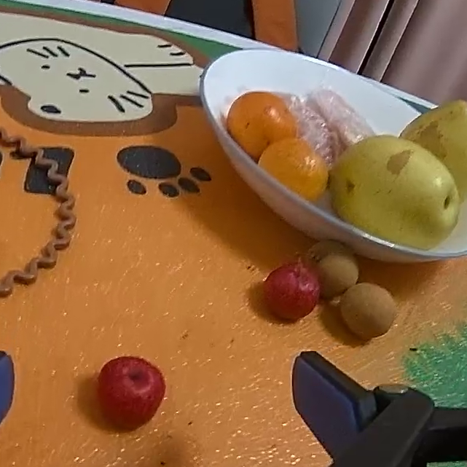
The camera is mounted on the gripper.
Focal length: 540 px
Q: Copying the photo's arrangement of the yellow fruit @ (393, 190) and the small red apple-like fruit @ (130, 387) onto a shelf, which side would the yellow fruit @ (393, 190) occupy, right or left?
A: right
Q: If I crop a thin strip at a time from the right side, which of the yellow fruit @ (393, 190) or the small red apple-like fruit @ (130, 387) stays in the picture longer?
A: the small red apple-like fruit
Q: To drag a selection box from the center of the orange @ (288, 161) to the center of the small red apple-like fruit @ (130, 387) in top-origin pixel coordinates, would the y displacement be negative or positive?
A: positive
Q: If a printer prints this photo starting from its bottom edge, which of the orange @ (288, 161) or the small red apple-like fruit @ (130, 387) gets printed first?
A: the small red apple-like fruit
